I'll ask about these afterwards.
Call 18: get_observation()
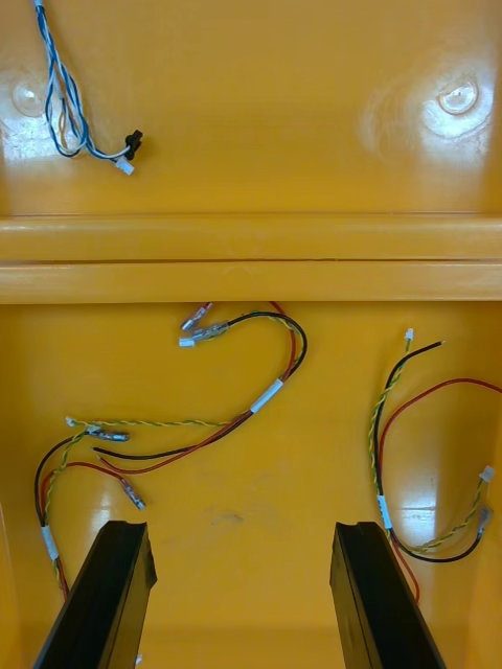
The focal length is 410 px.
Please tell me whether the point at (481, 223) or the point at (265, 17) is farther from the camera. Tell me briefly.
The point at (265, 17), it's more distant.
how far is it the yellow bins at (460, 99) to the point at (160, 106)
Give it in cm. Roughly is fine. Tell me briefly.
approx 15 cm
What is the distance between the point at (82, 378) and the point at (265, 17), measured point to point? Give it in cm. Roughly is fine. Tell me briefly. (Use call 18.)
approx 20 cm
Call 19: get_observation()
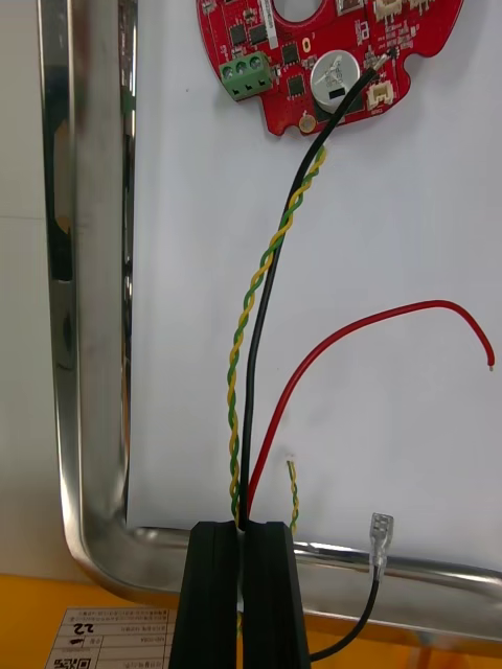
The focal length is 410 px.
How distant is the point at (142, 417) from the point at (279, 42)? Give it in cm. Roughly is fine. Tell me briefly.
Around 17 cm.
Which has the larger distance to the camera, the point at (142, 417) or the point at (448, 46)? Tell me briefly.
My answer is the point at (142, 417).
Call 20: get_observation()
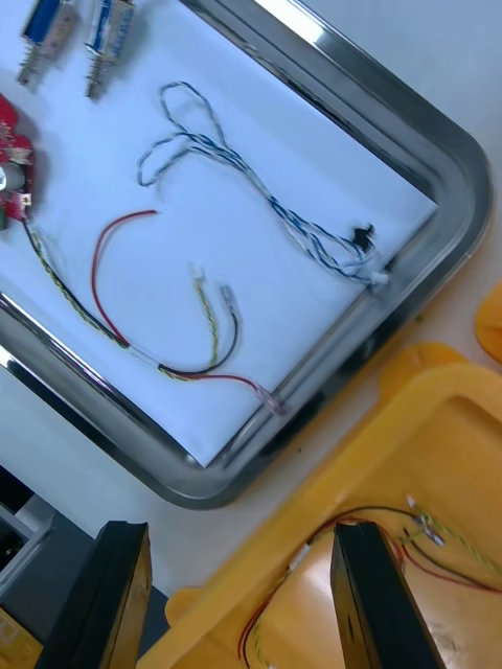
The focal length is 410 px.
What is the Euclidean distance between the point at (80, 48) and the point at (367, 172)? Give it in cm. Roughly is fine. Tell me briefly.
Around 18 cm, point to point.
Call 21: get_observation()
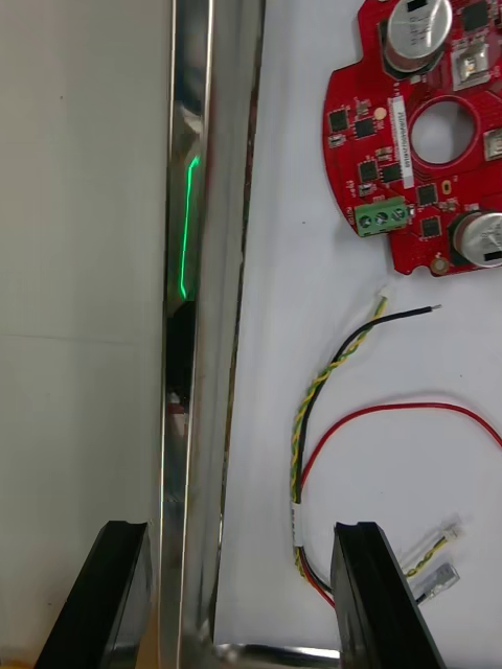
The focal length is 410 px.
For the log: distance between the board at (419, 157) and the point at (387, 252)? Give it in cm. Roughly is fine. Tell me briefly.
3 cm
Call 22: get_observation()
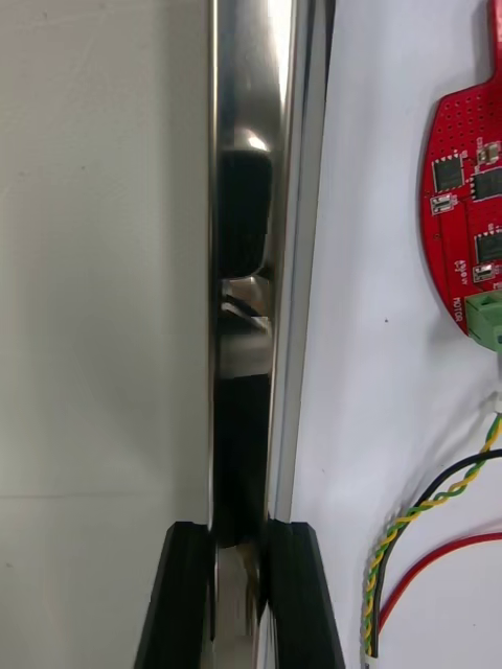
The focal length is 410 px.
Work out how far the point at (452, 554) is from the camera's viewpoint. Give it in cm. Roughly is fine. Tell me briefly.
13 cm or so.
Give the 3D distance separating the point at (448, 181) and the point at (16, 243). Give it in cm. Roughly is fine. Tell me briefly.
Looks like 9 cm.
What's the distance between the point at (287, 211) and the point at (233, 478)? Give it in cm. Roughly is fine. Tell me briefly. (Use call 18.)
Approximately 16 cm.
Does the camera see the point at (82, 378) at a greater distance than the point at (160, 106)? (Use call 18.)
Yep
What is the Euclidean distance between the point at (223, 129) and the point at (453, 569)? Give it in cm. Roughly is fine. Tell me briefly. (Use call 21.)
Close to 21 cm.
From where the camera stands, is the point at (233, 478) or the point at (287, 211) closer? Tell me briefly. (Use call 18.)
The point at (287, 211), I think.
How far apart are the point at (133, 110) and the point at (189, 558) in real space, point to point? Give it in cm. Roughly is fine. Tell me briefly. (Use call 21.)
17 cm
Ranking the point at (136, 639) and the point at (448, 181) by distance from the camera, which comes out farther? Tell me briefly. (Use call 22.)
The point at (136, 639) is the farther one.
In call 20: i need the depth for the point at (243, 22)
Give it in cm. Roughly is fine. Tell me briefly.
Roughly 20 cm.
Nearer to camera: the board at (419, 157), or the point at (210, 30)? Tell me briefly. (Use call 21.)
Pretty sure it's the point at (210, 30).
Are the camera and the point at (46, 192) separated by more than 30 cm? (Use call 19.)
Nope
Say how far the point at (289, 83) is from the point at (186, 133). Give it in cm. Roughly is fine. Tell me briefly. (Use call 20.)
It comes to 6 cm.
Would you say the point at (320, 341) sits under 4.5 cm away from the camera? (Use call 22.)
Nope
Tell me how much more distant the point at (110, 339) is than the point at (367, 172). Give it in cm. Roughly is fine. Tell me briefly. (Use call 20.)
It's 5 cm farther away.
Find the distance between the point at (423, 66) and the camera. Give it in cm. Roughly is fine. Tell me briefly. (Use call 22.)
It's 8 cm away.
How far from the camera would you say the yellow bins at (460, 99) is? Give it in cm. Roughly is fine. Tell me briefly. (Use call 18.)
Looks like 20 cm.
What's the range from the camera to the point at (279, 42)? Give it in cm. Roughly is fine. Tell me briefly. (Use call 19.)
That's 15 cm.
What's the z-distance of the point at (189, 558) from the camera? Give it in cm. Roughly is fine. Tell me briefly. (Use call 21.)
The camera is 16 cm from the point at (189, 558).
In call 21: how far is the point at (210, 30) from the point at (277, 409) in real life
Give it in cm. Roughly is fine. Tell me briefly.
My estimate is 13 cm.
